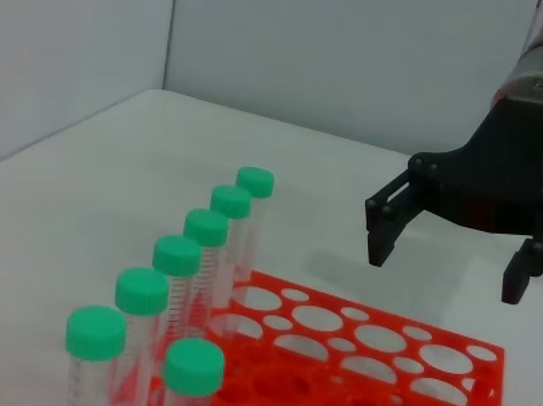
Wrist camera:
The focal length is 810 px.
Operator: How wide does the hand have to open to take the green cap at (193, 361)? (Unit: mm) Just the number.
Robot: 20
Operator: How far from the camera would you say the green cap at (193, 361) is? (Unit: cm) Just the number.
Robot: 27.7
